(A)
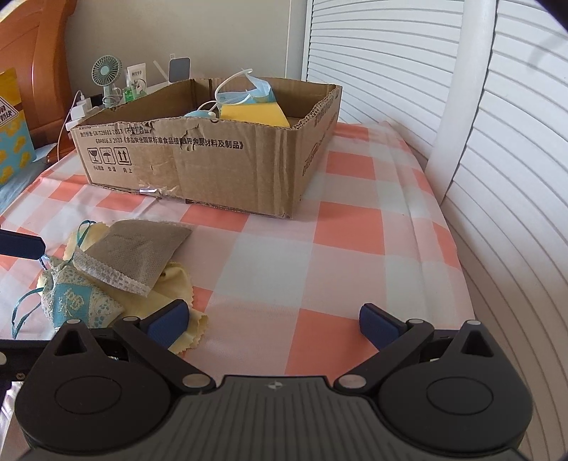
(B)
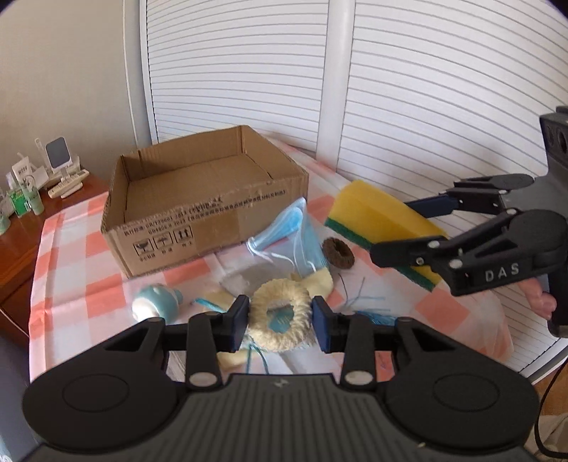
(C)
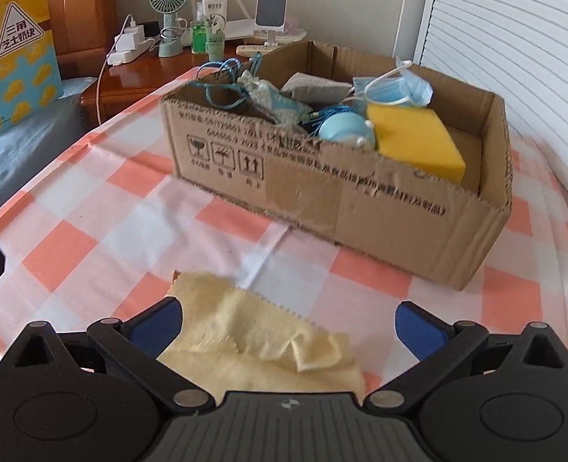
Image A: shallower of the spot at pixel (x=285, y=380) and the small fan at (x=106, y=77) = the spot at pixel (x=285, y=380)
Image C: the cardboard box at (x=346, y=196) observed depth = 7.9 in
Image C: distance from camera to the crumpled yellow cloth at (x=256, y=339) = 7.3 in
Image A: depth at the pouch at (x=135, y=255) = 6.0 in
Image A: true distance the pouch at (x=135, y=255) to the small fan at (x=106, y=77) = 31.2 in
